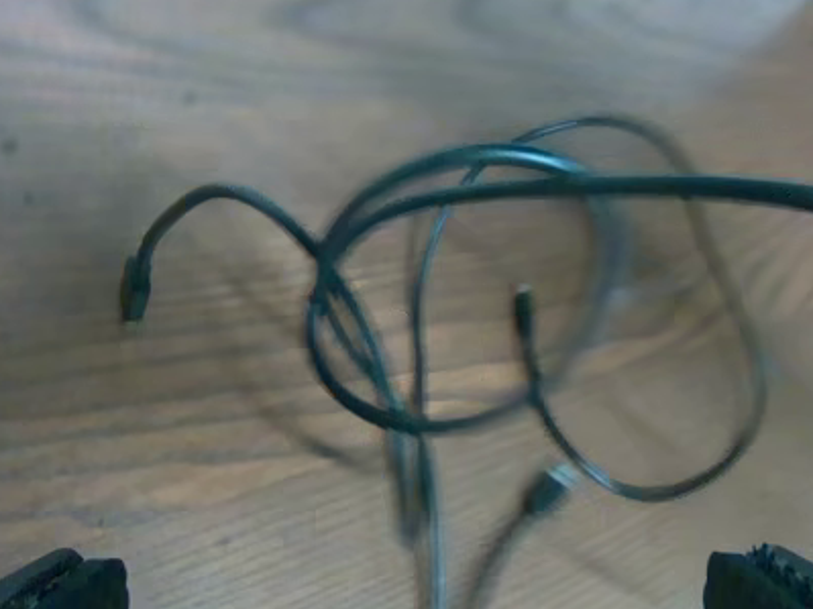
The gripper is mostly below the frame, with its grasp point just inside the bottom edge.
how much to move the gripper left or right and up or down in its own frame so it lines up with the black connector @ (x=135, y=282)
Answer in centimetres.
Aligning the claw with the black connector @ (x=135, y=282) in the gripper's frame takes 11.9 centimetres to the left and 2.1 centimetres down.
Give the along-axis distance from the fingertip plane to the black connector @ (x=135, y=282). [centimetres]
19.2 centimetres more.
